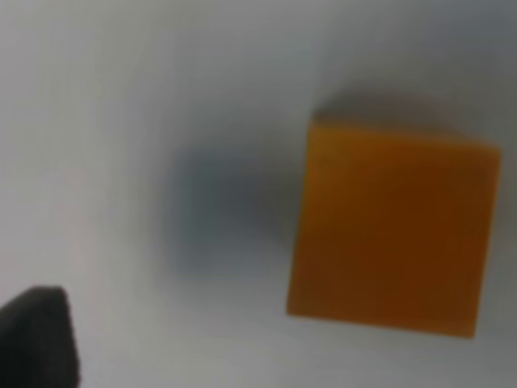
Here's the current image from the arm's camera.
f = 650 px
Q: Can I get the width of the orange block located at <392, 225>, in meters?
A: Around 0.040 m
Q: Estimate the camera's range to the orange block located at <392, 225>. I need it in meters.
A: Around 0.137 m
